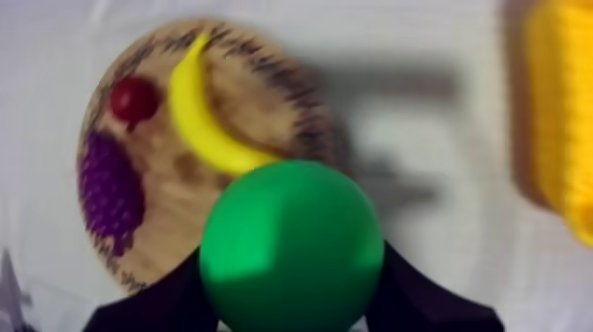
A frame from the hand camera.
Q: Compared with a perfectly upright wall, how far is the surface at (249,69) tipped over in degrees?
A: 82
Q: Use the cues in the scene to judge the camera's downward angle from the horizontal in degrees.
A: 76
